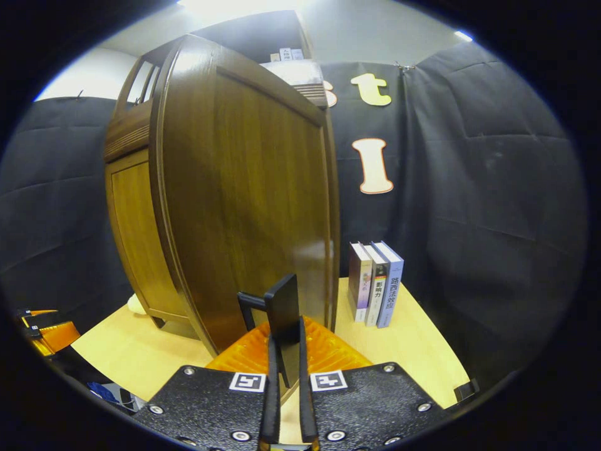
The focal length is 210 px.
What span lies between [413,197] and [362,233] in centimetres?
33.3

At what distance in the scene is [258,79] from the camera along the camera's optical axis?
0.140 meters

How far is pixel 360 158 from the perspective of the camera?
0.896m

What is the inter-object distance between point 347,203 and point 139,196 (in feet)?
2.781

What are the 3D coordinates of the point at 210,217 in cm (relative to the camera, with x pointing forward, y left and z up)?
(12.0, 5.8, 0.6)

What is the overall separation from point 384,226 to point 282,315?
0.943 m

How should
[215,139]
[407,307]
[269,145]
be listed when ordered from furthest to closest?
1. [407,307]
2. [269,145]
3. [215,139]

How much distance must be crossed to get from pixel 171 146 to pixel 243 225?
0.085 metres

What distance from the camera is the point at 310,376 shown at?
65 millimetres

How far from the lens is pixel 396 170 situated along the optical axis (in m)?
0.883

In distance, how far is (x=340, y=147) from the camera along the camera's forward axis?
899 mm

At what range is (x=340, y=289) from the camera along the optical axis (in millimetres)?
727

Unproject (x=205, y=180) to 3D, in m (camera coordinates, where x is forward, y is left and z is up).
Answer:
(0.113, 0.060, 0.033)

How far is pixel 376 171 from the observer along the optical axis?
0.897 metres

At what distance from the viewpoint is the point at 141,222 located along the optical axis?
34.6 cm

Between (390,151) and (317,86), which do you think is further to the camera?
(390,151)

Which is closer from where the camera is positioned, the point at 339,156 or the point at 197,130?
the point at 197,130

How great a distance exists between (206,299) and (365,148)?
988 millimetres

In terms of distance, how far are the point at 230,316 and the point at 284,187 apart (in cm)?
14.3

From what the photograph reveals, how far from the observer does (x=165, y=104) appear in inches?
2.96

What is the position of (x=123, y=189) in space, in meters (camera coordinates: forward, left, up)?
(0.323, 0.410, 0.100)

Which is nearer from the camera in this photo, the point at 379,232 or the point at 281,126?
the point at 281,126

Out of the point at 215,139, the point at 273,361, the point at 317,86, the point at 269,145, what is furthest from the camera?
the point at 317,86
